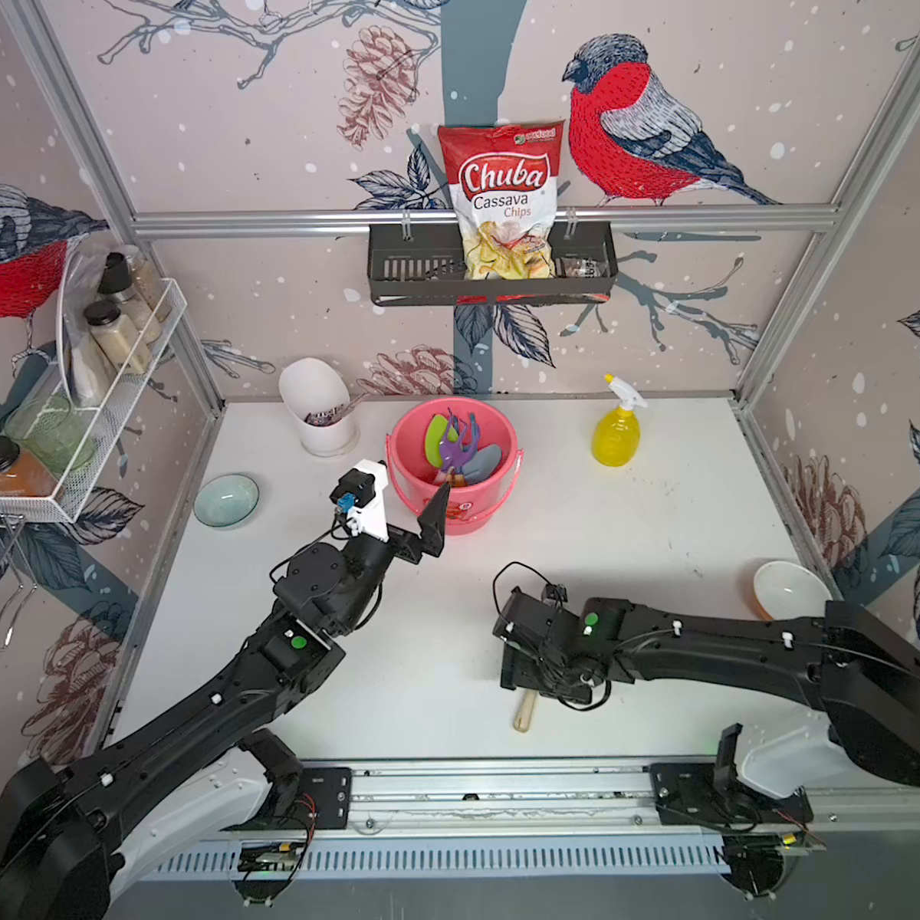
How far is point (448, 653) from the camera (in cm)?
88.7
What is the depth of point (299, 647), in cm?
57.6
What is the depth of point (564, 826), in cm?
73.3
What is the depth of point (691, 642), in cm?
54.0
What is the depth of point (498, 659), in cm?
87.0
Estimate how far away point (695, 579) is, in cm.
96.5
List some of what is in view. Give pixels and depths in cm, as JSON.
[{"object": "purple toy rake pink handle", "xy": [461, 438], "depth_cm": 97.9}, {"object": "green toy shovel yellow handle", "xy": [432, 438], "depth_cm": 99.8}]
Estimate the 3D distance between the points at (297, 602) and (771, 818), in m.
0.687
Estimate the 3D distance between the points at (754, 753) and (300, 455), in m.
0.879
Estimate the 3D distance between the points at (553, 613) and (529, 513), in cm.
40.8
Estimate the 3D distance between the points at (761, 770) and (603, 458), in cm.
61.7
